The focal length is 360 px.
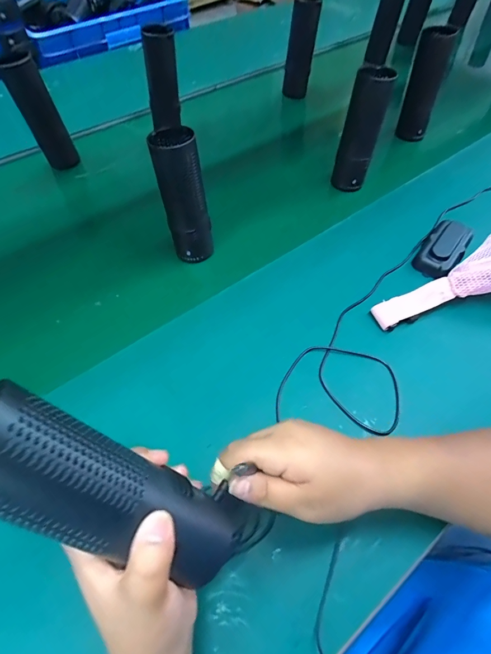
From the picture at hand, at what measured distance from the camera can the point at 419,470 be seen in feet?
0.881

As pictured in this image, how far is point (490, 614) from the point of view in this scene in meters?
0.221

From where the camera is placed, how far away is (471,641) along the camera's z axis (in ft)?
0.702

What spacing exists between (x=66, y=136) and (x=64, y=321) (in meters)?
0.398

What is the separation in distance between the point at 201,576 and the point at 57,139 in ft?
2.290

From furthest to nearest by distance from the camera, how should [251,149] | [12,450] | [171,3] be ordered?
1. [171,3]
2. [251,149]
3. [12,450]

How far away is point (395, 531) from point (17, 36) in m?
1.207

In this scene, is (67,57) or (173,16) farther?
(173,16)

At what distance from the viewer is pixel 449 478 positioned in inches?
10.75

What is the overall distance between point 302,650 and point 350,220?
0.520 metres

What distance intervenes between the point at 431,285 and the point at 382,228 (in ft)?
0.501

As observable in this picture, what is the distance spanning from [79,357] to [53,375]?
68 millimetres

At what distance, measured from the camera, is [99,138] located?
28.78 inches

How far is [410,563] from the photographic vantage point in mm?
296

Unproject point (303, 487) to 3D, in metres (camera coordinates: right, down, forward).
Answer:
(0.039, 0.108, 0.246)

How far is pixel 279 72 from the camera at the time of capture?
2.545ft

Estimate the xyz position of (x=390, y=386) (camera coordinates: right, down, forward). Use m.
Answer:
(0.162, 0.066, 0.406)

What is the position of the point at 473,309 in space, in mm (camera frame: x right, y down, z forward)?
(292, -22, 466)

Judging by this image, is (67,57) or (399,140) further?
(67,57)

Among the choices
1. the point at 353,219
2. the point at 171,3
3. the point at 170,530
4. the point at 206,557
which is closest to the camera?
the point at 170,530

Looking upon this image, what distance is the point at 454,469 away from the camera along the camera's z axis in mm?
277

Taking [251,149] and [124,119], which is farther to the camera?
[251,149]

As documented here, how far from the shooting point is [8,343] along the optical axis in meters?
0.791
